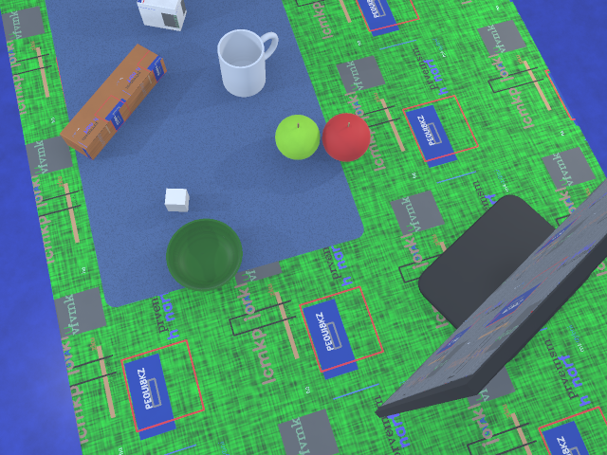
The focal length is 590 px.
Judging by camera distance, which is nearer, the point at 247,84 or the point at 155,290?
the point at 155,290

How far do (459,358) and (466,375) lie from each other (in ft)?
0.314

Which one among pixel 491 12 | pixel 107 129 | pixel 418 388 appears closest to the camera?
pixel 418 388

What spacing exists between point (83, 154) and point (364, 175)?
432mm

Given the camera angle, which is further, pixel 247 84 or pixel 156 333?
pixel 247 84

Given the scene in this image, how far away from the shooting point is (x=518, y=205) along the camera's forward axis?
89.6 cm

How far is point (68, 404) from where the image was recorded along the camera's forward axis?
167.6 centimetres

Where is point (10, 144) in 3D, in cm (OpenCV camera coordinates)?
(-95.8, -27.2, 194.3)

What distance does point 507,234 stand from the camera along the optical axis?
2.887ft

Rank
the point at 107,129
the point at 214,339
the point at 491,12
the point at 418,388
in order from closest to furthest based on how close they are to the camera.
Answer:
the point at 418,388 < the point at 214,339 < the point at 107,129 < the point at 491,12

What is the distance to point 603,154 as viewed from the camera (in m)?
1.994

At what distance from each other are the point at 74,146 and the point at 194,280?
0.925 feet

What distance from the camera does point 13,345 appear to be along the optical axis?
1.726 meters

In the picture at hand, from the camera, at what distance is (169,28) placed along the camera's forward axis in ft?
3.266

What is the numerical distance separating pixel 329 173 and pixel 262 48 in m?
0.214

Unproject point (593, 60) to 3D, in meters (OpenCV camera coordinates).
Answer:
(1.035, -0.598, 2.120)

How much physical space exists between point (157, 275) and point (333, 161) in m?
0.316

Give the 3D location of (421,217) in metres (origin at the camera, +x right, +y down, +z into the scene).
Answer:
(0.178, -0.015, 0.896)

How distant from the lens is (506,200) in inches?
35.37

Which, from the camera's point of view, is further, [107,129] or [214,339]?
[107,129]

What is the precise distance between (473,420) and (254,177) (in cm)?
46.7

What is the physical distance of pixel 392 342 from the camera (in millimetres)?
831

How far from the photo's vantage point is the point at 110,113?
2.946 feet
